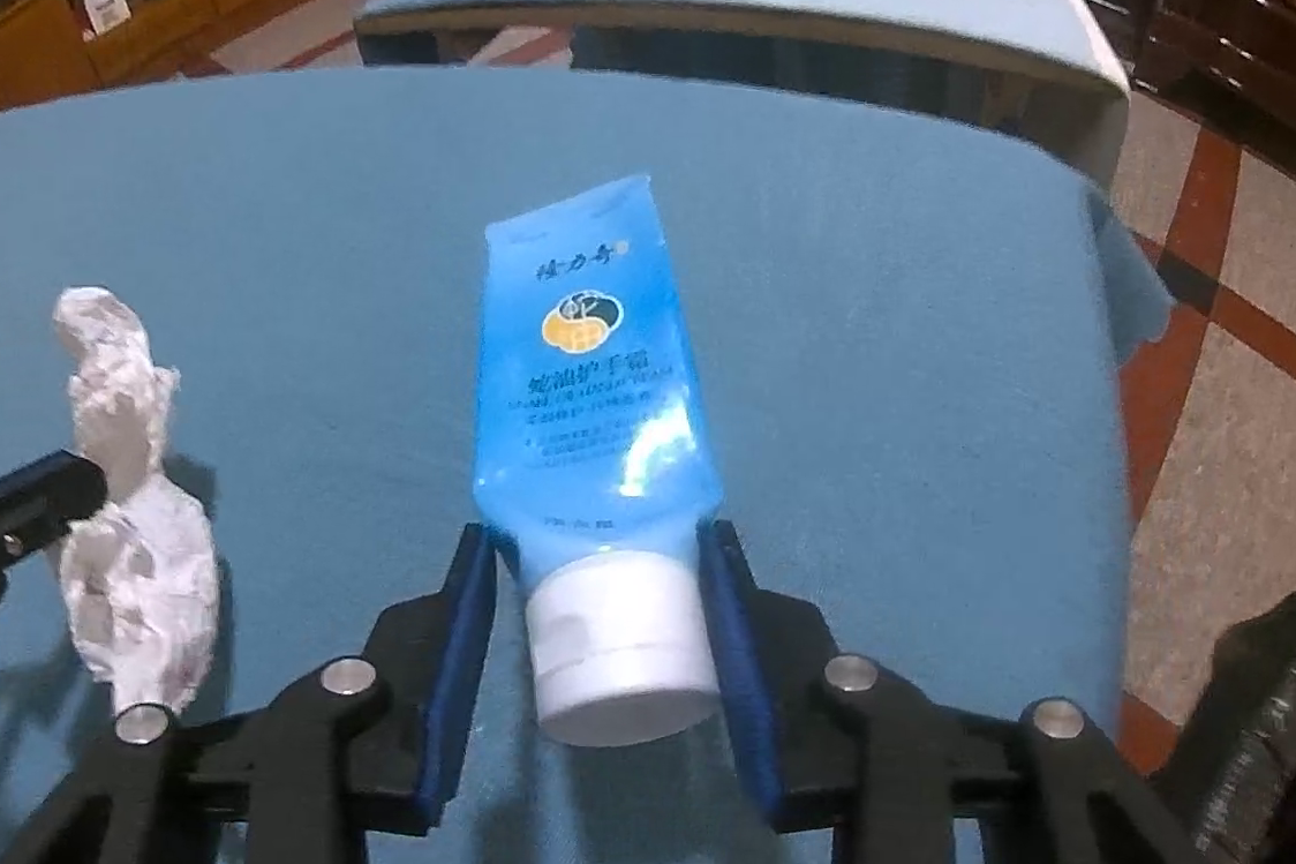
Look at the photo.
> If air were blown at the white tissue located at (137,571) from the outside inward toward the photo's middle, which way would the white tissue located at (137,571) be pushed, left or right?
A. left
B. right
B. right
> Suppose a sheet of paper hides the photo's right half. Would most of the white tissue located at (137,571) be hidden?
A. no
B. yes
A. no
